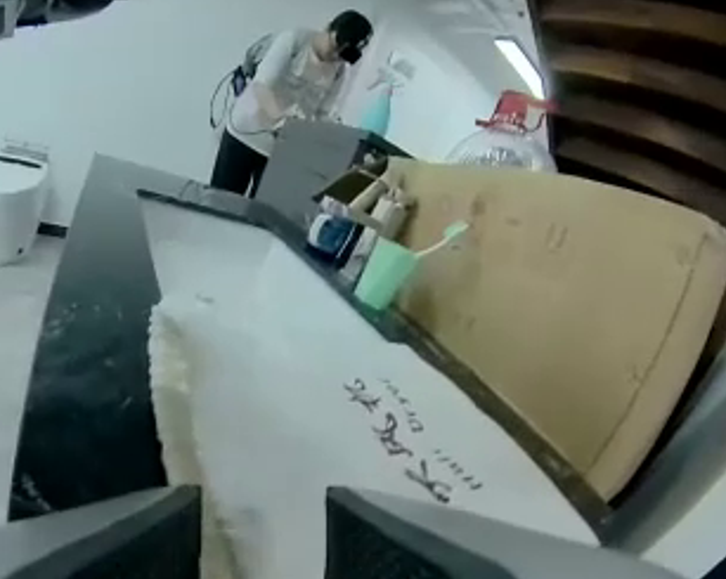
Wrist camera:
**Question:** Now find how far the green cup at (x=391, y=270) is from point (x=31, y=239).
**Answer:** 2.07 m

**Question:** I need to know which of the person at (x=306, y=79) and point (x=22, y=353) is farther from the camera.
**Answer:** the person at (x=306, y=79)

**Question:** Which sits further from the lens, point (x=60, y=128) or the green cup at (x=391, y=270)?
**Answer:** point (x=60, y=128)

